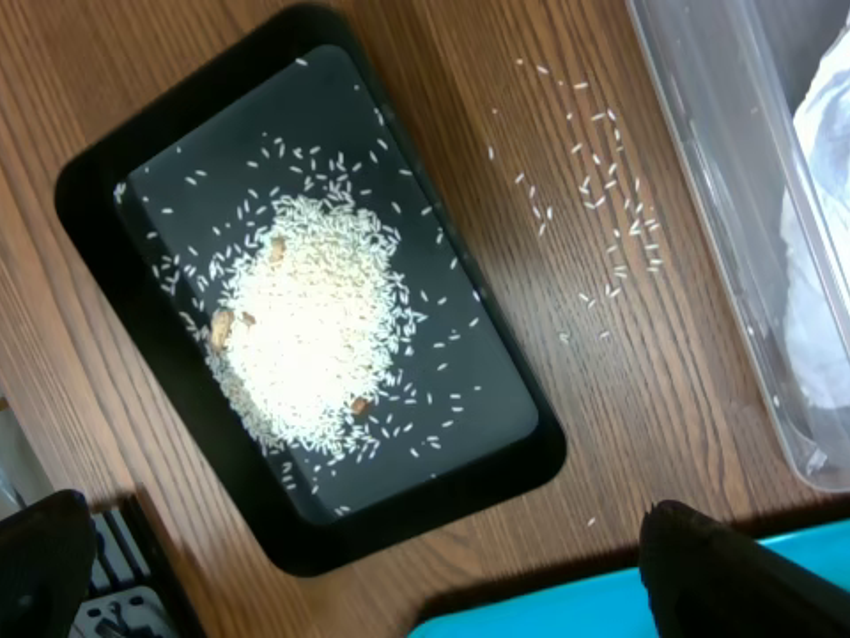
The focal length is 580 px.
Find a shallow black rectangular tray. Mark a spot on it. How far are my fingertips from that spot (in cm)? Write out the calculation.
Where the fingertips would meet: at (364, 524), depth ≈ 9.5 cm
Shallow black rectangular tray: at (287, 89), depth ≈ 31.4 cm
Ahead = object depth − fingertip depth = 31.4 − 9.5 = 21.9 cm
Right of the fingertips ≈ -4.4 cm
Down from the fingertips ≈ -16.0 cm
Total distance = √(ahead² + right² + down²) = √(21.9² + (-4.4)² + (-16.0)²) = 27.5 cm
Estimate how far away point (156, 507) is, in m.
0.394
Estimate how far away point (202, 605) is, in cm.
40.7
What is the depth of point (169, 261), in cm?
35.0
